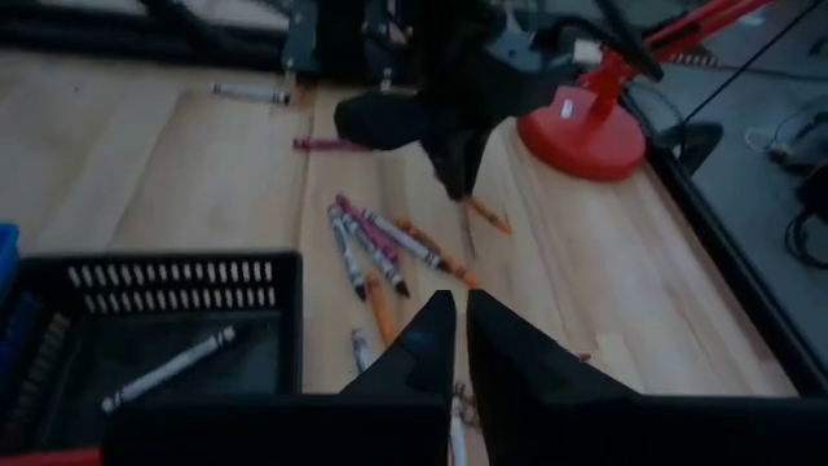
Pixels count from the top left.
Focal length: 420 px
The crayon at (334, 212) lies, in relation to the black basket at (119, 310), on the right side of it in the image.
Vertical direction of the crayon at (334, 212) from the black basket at (119, 310) in the frame: up
